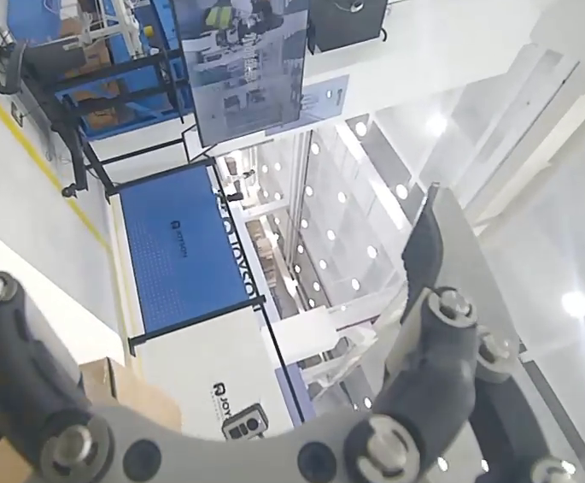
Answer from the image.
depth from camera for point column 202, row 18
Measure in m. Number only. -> 2.1
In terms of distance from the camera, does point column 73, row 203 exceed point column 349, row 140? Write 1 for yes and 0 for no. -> 0
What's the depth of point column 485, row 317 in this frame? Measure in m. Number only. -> 0.1
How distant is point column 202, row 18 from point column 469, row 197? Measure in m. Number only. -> 4.4
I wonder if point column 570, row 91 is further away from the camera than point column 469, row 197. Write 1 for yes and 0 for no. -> 0
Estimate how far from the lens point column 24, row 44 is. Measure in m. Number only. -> 1.9
